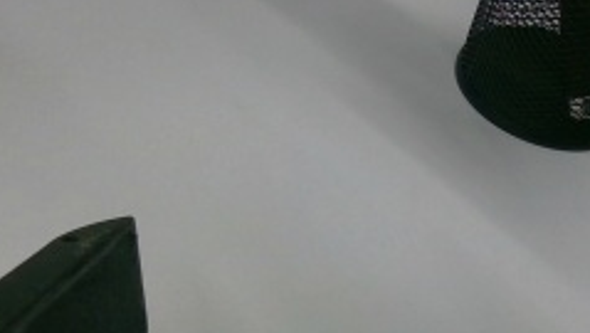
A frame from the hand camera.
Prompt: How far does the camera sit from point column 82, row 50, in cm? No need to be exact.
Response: 24 cm.

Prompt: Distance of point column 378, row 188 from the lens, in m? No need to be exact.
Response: 0.20 m.

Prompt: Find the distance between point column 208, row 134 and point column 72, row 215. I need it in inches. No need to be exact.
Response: 2 in.

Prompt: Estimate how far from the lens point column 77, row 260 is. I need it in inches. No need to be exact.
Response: 3 in.

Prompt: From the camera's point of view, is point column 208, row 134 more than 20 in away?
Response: No.

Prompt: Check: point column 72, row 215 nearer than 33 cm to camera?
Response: Yes.

